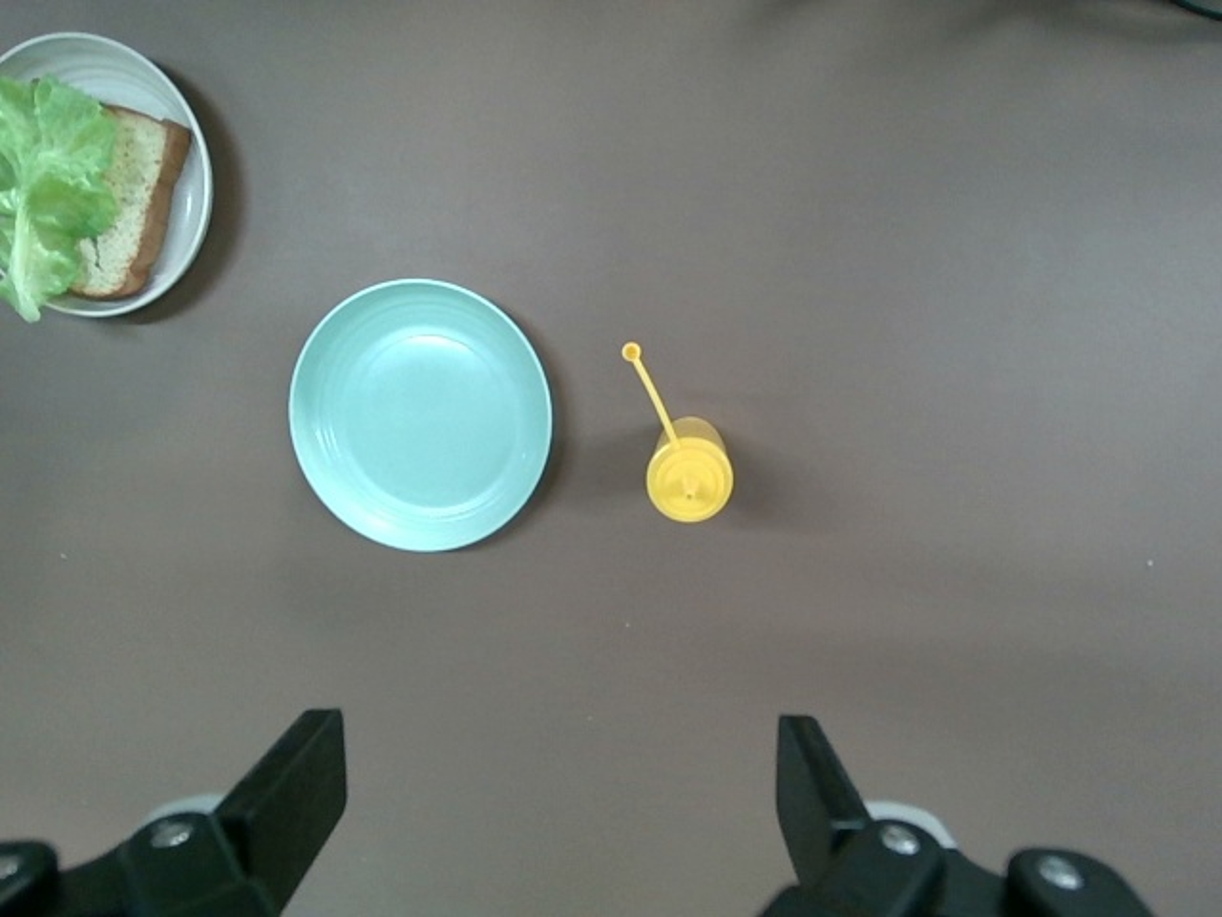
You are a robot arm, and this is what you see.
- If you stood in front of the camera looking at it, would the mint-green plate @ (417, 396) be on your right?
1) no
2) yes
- 2)
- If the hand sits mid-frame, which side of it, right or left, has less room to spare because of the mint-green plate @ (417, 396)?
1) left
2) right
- 1)
